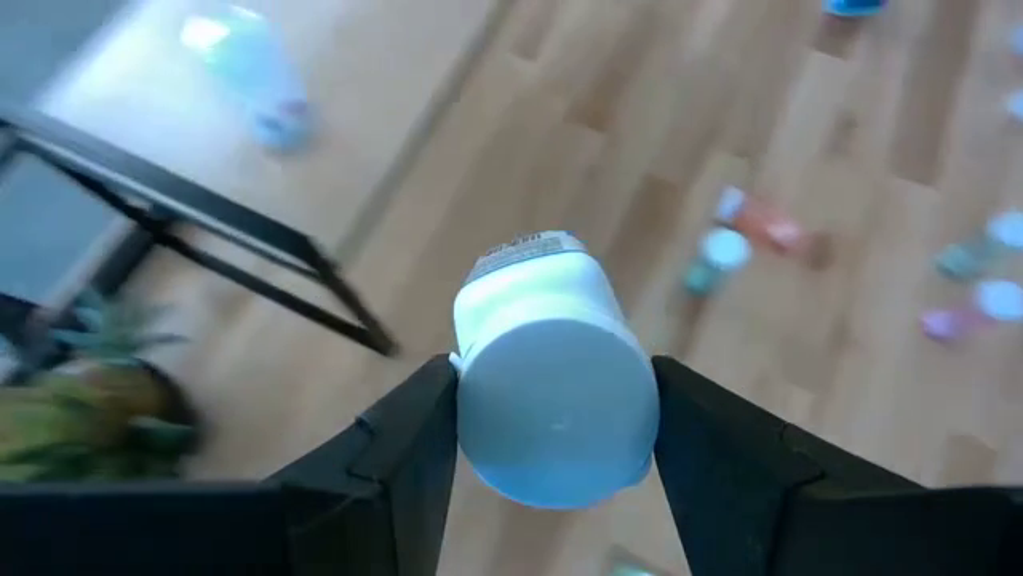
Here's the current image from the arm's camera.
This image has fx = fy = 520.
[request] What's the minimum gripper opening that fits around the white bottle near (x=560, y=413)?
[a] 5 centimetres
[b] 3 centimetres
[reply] [b] 3 centimetres
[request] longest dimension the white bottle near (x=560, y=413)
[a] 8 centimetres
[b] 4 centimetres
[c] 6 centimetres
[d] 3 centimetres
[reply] [c] 6 centimetres
